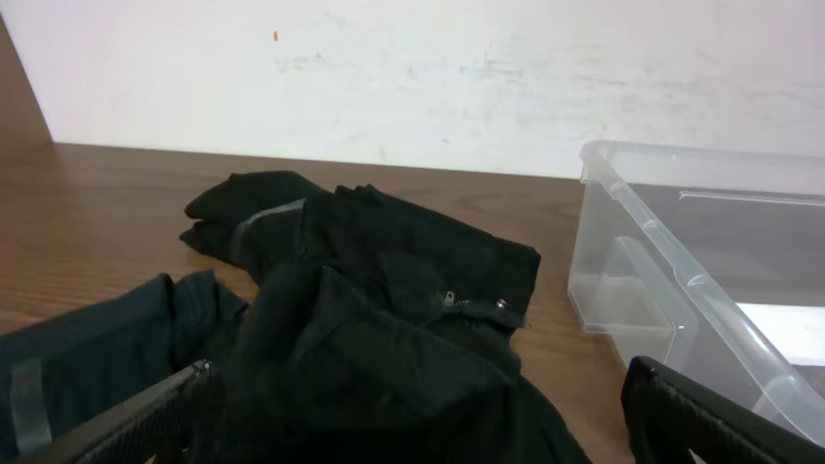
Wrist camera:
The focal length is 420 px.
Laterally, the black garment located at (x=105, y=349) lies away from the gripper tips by 19cm to the left.
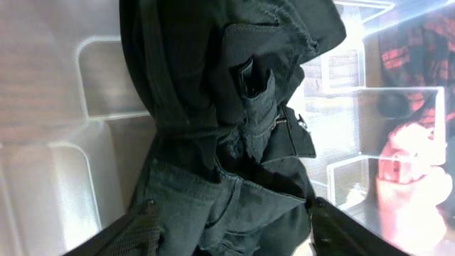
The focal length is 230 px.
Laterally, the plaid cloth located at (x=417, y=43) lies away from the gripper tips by 29cm to the right.
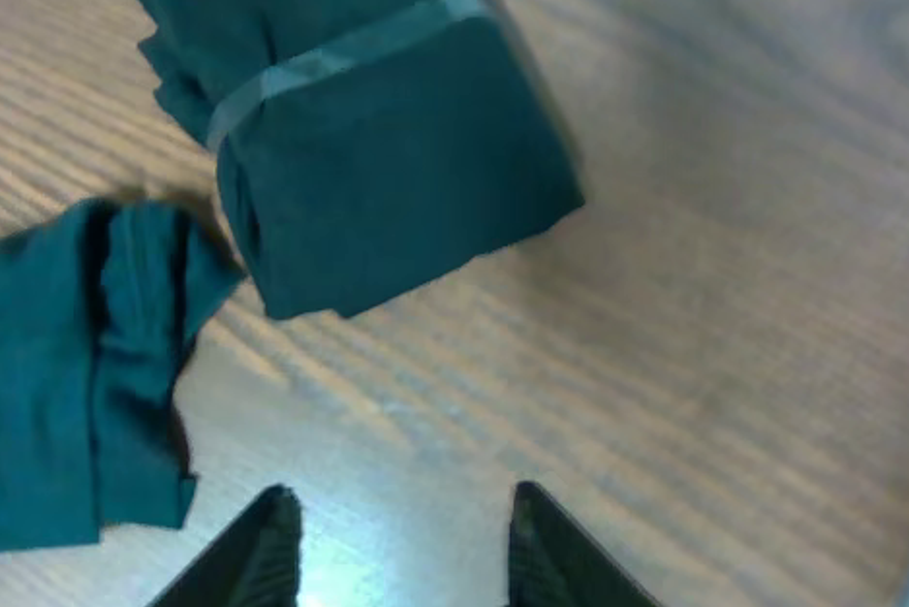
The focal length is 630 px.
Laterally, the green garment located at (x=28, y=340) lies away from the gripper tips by 14cm to the left.
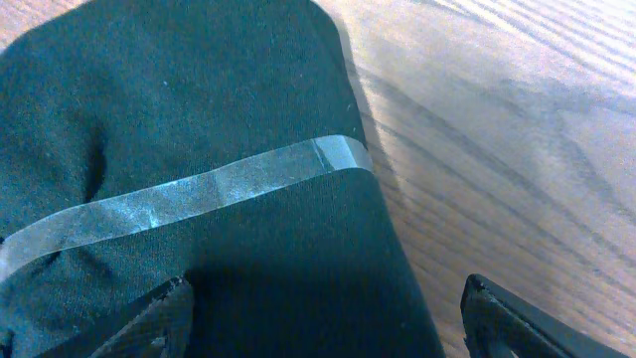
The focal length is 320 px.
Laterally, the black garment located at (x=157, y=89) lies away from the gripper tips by 5cm to the left.
